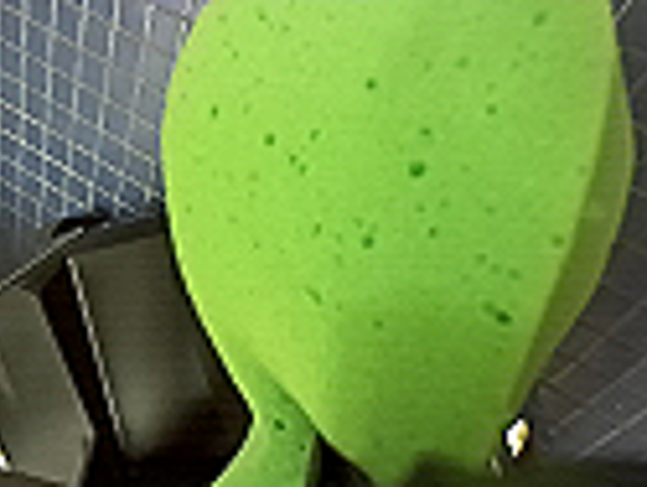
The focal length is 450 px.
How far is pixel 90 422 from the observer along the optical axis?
49.0 cm

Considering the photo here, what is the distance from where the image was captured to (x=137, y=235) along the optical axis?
449 millimetres

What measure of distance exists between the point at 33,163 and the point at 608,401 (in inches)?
37.39

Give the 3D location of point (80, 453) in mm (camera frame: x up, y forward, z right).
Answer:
(-254, 522, -295)

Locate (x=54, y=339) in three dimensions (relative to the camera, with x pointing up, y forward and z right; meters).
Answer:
(-0.104, 0.467, -0.292)

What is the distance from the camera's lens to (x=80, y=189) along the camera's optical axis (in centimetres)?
74.4

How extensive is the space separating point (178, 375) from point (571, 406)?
1.685 feet

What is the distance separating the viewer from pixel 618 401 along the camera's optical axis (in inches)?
23.58

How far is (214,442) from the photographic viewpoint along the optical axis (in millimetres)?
460

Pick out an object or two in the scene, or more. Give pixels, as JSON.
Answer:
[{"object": "bright green sponge", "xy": [411, 220]}]

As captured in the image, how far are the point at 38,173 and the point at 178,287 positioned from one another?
0.517 metres

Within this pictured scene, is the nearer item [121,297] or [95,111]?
[121,297]

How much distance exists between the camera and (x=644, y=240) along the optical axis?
50.5cm

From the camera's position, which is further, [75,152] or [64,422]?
[75,152]

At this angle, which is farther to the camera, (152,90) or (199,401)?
(152,90)

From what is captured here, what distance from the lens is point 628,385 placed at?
0.586m

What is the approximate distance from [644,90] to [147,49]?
564 millimetres

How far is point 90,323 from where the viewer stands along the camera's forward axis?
1.622ft
